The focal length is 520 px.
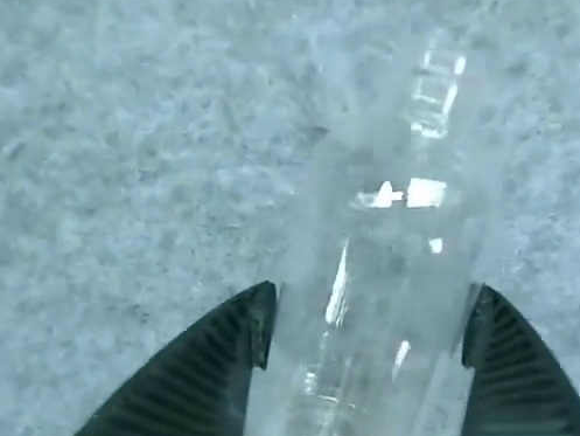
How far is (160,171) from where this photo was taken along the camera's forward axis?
14.1 cm

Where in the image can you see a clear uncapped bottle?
[393,223]

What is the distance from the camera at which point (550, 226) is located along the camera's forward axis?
0.14 metres

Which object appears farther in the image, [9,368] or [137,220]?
[9,368]

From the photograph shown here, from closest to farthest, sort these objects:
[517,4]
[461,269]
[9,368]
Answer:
[517,4]
[461,269]
[9,368]

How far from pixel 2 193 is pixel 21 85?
3.1cm

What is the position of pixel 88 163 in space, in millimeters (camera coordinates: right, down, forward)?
(-53, -14, 143)

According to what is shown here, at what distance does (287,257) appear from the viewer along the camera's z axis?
14.8cm

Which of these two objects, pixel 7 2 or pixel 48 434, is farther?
pixel 48 434

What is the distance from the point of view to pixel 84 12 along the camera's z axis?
0.419 ft

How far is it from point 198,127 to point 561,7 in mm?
92

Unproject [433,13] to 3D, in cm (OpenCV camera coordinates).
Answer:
(3.3, -4.8, 11.9)

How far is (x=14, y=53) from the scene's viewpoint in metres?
0.13

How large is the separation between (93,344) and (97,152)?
0.202 ft

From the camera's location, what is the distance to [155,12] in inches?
4.95

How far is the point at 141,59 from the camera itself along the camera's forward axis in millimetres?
130

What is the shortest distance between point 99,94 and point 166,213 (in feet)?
0.11

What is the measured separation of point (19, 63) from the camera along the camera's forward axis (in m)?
0.13
